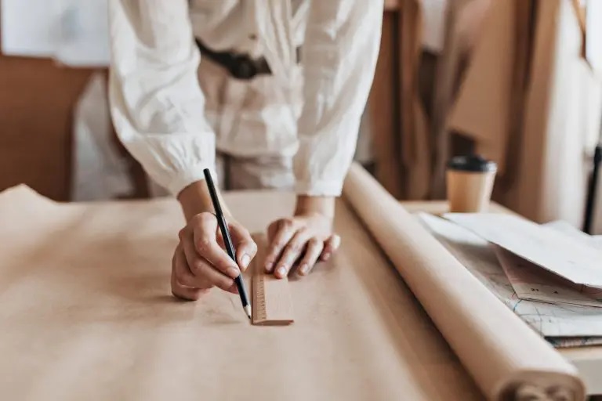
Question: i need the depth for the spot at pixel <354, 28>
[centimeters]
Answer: 130.8

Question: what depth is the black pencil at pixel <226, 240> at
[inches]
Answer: 43.0

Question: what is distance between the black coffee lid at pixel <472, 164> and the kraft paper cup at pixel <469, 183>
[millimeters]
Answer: 41

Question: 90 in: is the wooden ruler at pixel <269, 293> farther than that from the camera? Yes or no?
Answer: no

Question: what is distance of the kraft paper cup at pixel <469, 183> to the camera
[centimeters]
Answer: 139.3

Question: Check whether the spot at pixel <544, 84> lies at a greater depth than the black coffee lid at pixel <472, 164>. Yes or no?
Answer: yes

